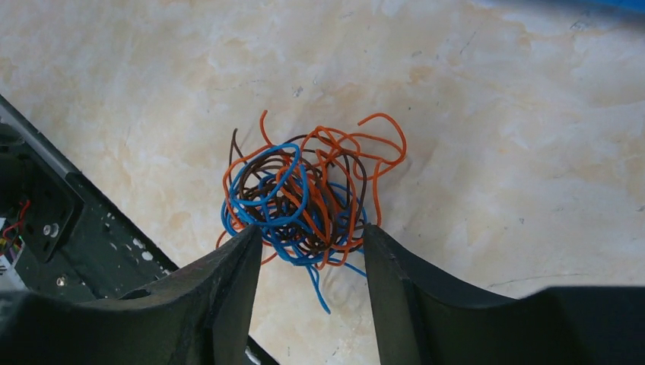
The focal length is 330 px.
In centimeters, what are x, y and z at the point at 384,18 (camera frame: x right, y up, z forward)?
(4.2, 11.3, 22.2)

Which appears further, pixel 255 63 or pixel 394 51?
pixel 255 63

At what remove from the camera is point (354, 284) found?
8.03 inches

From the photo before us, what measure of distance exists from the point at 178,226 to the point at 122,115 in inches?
5.30

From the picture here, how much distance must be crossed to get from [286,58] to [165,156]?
134 millimetres

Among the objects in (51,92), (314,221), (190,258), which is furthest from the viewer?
(51,92)

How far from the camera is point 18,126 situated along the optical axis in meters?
0.39

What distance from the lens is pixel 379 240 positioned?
11.8cm

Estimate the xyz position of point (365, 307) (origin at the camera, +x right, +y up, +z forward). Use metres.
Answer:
(0.026, -0.075, 0.199)

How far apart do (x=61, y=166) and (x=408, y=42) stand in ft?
1.18

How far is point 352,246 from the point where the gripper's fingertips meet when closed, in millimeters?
56

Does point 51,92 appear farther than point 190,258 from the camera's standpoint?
Yes

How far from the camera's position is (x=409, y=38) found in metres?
0.21

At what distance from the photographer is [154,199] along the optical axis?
0.28m

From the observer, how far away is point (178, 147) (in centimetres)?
27.9

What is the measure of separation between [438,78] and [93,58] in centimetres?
35.3

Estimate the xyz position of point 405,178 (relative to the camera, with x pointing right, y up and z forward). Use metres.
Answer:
(0.051, 0.004, 0.201)

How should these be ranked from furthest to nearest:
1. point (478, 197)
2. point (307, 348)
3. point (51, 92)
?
point (51, 92) → point (307, 348) → point (478, 197)

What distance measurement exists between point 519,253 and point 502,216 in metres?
0.02

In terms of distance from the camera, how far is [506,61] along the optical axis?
189 mm

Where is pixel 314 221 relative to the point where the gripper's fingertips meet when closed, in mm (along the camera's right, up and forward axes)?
(0, 2, 15)

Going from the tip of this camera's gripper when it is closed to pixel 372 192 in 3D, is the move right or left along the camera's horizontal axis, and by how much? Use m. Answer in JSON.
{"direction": "right", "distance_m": 0.035}

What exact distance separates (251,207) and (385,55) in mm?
135

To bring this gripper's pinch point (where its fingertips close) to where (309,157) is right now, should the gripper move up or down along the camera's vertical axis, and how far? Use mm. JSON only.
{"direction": "up", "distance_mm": 39}

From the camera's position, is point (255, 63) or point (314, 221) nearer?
point (314, 221)

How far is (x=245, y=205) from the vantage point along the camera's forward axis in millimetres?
162

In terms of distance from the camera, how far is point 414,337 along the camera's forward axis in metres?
0.07
